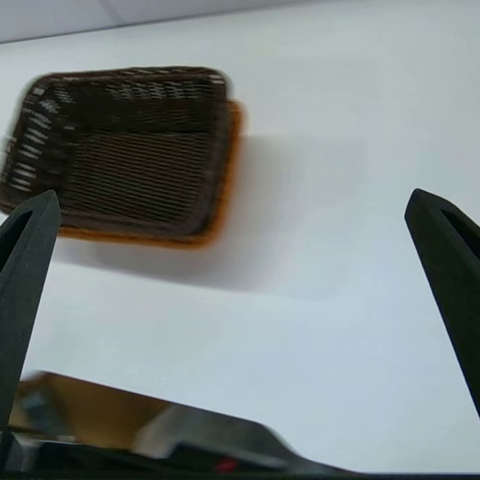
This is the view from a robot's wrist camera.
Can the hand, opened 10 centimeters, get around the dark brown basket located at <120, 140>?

nope

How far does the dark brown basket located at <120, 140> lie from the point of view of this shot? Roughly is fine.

72 centimeters

